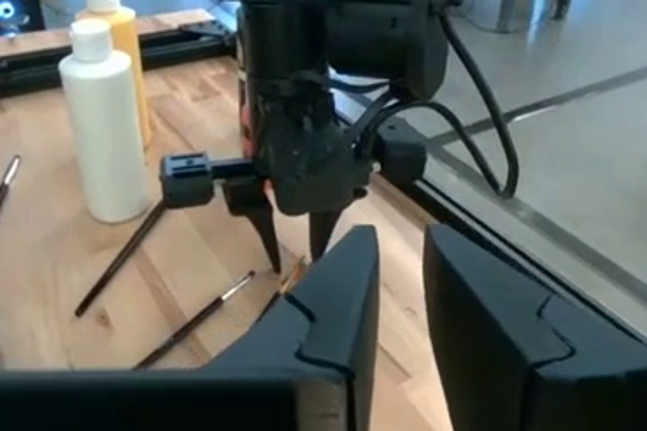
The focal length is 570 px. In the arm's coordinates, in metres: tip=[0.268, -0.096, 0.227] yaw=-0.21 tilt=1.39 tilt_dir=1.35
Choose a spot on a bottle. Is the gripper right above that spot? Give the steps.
Bottle: pixel (99, 81)
Going straight down, the gripper lands: below the picture
Gap right in the picture: about -0.193 m
Gap up in the picture: about 0.290 m
Picture right, in the arm's axes = (cos(yaw), sin(yaw)) = (cos(-0.21), sin(-0.21)) = (0.978, -0.208)
Picture up, in the arm's axes = (-sin(yaw), cos(yaw)) = (0.208, 0.978)
Move = gap right * picture right + gap up * picture up = -0.193 * (0.978, -0.208) + 0.290 * (0.208, 0.978) = (-0.128, 0.324) m
Target = tip + move = (0.268, -0.096) + (-0.128, 0.324) = (0.140, 0.228) m
Distance to move = sqrt((-0.128)^2 + 0.324^2) = 0.348 m
Lined up (within 0.02 m)? 0.348 >= 0.02, so no
